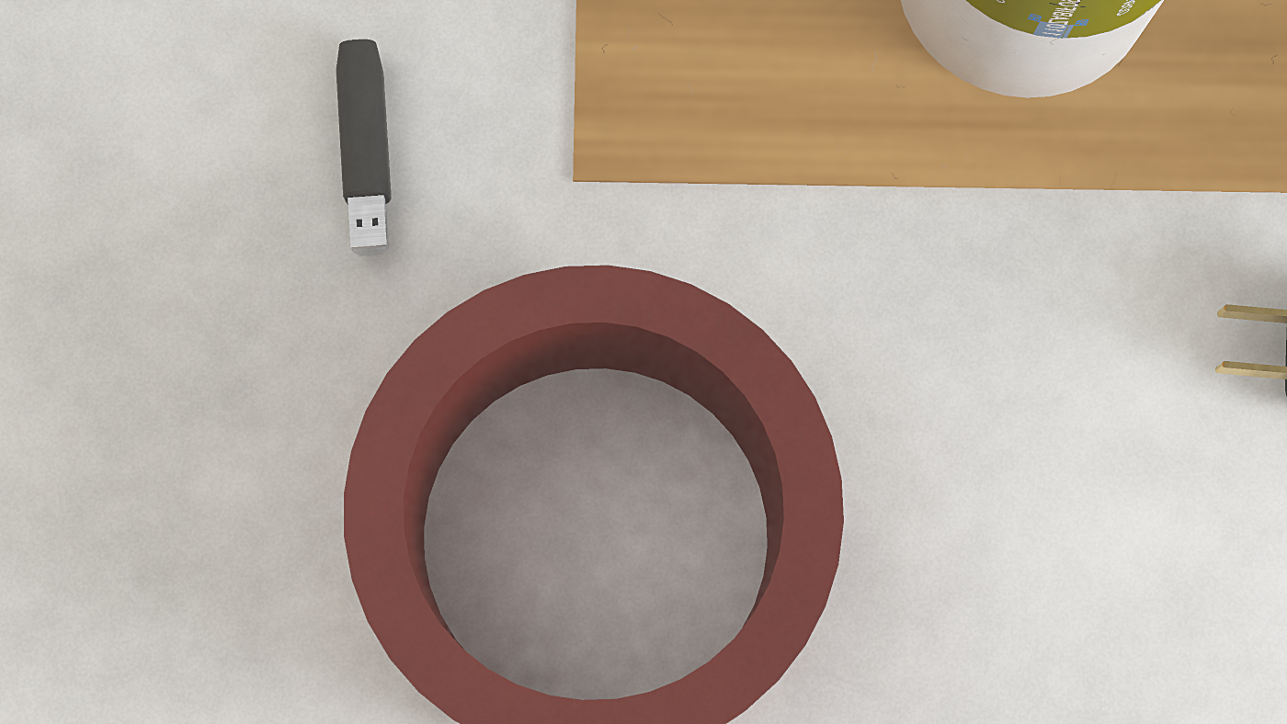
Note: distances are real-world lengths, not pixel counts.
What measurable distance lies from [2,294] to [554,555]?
0.453 ft

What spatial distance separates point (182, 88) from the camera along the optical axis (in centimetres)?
50.1

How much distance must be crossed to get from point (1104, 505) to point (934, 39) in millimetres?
112

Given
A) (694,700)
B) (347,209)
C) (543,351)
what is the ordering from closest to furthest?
(694,700) < (543,351) < (347,209)

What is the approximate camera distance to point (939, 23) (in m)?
0.485

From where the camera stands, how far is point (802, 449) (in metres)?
0.437

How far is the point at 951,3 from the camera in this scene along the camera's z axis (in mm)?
471

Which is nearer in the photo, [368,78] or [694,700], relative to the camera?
[694,700]

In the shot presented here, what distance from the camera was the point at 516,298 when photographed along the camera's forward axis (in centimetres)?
44.3

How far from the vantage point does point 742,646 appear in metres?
0.429

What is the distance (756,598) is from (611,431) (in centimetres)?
4.9

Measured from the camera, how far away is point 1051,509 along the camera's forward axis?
1.588ft

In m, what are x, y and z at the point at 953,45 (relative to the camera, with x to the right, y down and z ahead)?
(0.070, -0.071, 0.488)

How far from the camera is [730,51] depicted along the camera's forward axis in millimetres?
503

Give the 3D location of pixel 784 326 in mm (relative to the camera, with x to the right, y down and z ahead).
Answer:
(32, -8, 491)

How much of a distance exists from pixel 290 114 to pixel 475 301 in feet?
0.284

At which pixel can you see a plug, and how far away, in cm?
(363, 144), 48.6 cm

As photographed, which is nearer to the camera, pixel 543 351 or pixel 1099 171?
pixel 543 351
